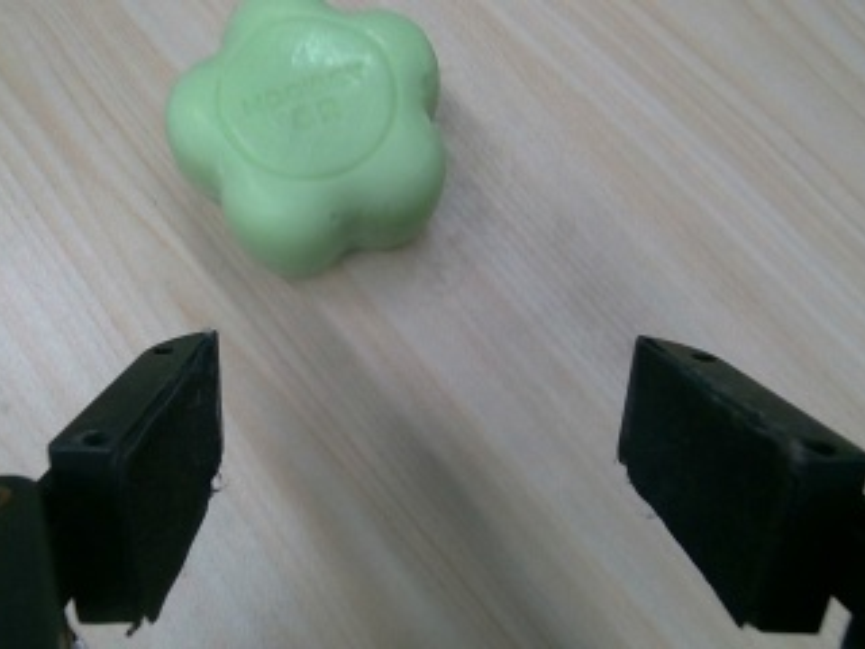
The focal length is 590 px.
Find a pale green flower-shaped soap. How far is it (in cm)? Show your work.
Location: (298, 114)
Endpoints: (168, 137), (439, 137)
Span in pixels = 439 - 168 = 271 px
Physical span ≈ 5.9 cm
Distance = focal length × physical span / span in pixels = 590 × 5.9 / 271 = 12.8 cm
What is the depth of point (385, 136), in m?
0.12
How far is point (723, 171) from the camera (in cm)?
16.2
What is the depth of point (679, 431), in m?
0.08
